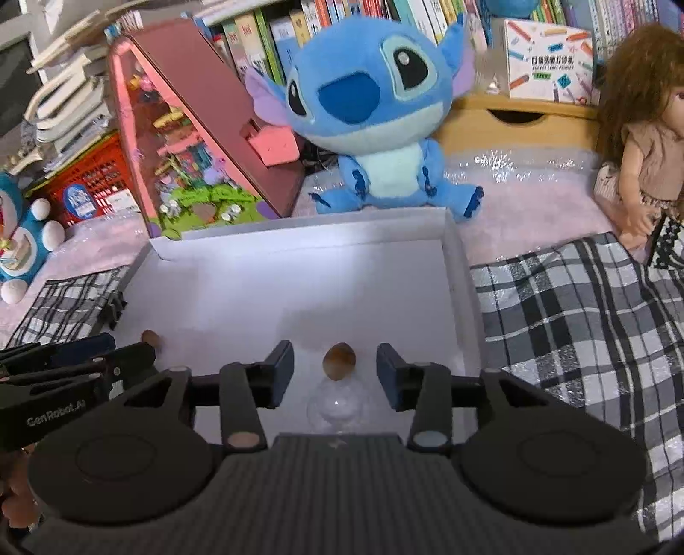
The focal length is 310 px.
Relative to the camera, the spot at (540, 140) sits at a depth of 0.291 metres.
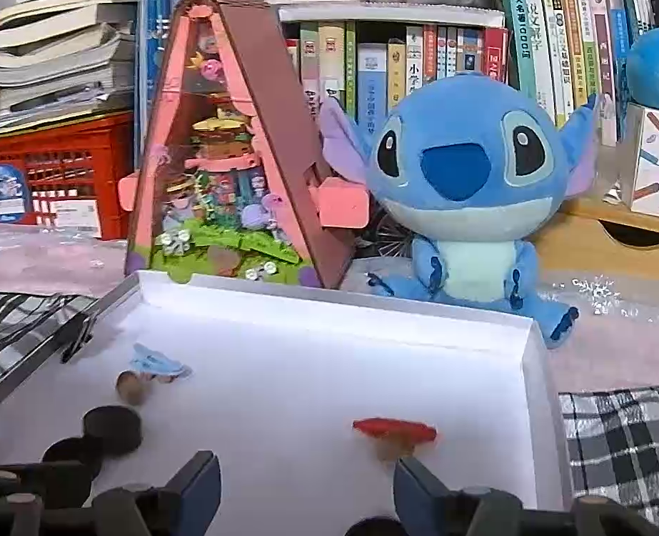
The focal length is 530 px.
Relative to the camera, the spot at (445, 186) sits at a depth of 0.348 metres.
